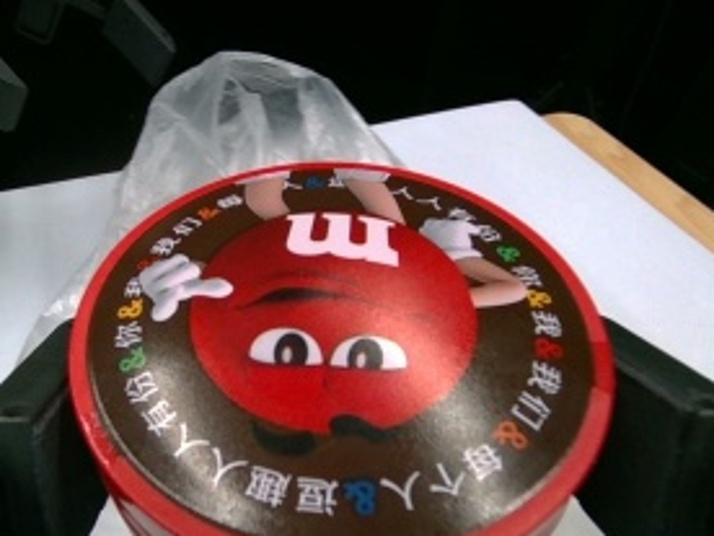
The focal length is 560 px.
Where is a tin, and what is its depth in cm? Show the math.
Location: (340, 376)
Edge pixels: (73, 385), (611, 385)
Size in the image = 611 − 73 = 538 px
Physical size ≈ 6.5 cm
Depth = focal length × physical size ÷ size in the image = 560 × 6.5 ÷ 538 = 6.8 cm
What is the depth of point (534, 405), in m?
0.066
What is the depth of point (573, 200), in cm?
42.2
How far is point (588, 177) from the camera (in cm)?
44.3
